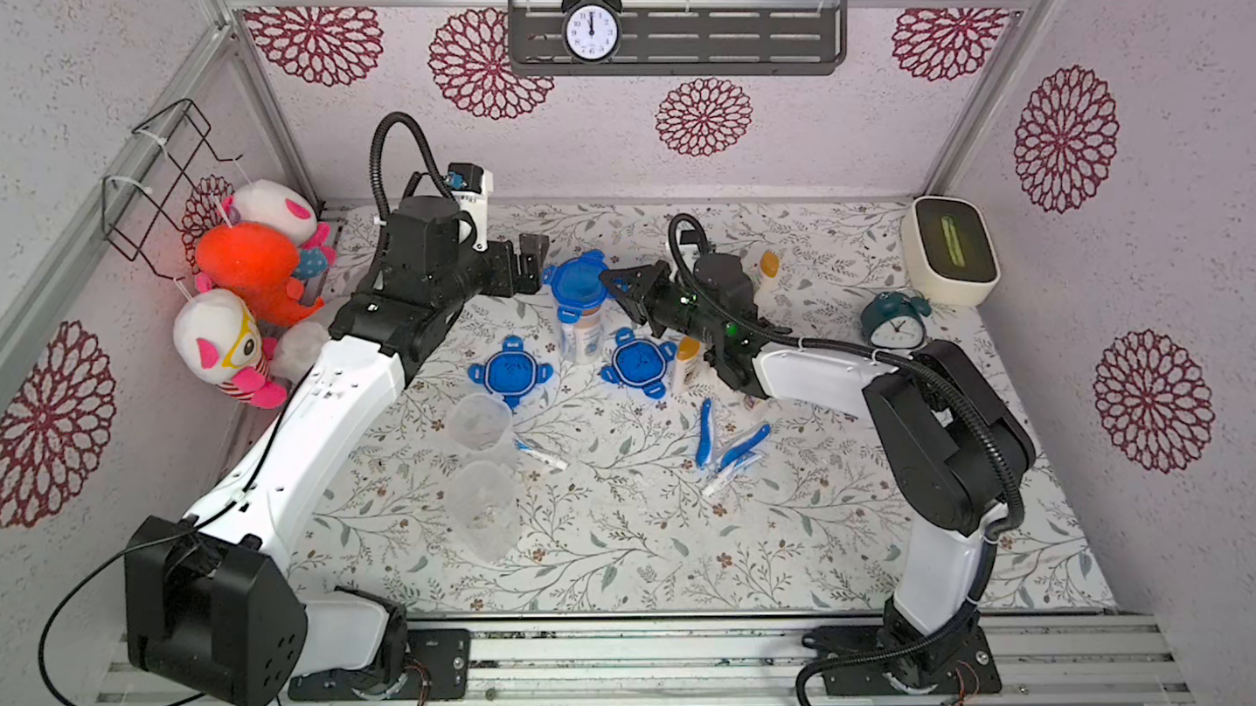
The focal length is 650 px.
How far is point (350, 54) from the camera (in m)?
1.040
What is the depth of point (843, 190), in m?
1.276
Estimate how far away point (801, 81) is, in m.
1.095
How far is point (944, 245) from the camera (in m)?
1.090
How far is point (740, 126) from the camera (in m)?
1.170
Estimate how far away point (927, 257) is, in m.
1.070
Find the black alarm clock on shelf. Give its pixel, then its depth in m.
(592, 26), 0.915 m
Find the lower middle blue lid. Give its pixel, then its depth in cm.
(641, 363), 102.0 cm
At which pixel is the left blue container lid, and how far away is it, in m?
(513, 373), 1.012 m
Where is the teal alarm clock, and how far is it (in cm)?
(895, 321), 99.4 cm
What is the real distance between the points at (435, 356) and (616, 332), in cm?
29.0
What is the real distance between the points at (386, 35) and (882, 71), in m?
0.805
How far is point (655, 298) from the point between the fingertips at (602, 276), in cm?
10.6
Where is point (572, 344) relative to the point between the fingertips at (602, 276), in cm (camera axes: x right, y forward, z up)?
-4.3, 6.9, -10.3
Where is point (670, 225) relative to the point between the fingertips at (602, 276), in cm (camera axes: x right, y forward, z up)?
8.1, -11.3, 6.4
